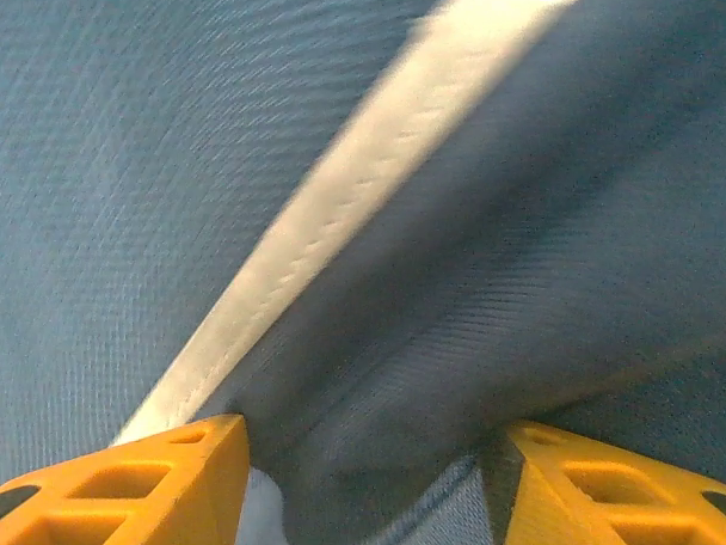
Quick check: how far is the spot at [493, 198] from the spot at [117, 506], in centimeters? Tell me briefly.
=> 6.4 cm
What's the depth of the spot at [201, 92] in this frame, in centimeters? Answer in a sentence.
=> I'd estimate 6.9 cm.
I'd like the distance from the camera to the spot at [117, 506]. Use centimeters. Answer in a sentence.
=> I'd estimate 6.0 cm.
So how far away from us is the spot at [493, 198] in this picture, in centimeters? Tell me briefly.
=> Depth: 6.4 cm.
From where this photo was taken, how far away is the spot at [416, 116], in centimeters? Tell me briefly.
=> 6.2 cm from the camera.
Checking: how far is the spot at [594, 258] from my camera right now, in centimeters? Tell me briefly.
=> 6.4 cm or so.
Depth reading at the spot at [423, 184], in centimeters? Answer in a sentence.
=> It's roughly 6.4 cm from the lens.
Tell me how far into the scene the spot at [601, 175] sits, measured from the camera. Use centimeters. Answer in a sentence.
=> The camera is 6.0 cm from the spot at [601, 175].
